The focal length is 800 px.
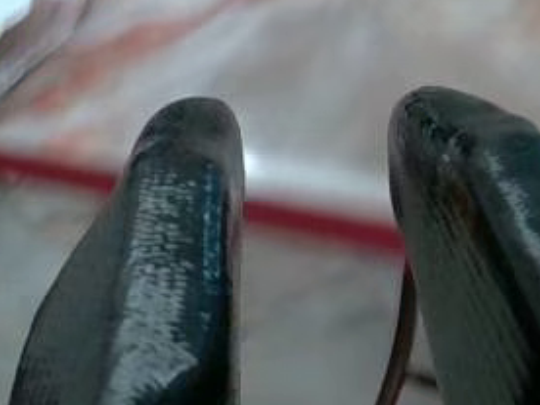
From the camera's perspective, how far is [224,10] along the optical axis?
328mm

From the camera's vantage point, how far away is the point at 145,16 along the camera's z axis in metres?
0.342

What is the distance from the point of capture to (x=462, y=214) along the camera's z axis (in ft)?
0.233

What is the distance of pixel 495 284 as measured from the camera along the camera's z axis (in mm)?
65

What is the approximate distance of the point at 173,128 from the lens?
8.3 centimetres

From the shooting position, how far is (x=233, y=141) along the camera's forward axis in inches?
3.44

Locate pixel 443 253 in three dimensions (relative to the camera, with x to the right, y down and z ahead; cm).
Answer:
(1.6, 0.5, 7.6)

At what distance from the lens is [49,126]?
29.2cm

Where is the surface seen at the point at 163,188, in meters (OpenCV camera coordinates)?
(-0.010, -0.001, 0.070)

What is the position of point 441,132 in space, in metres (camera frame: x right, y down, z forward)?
(0.017, -0.007, 0.079)

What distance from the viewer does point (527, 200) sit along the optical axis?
6.8cm

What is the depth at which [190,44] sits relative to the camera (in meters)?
0.311
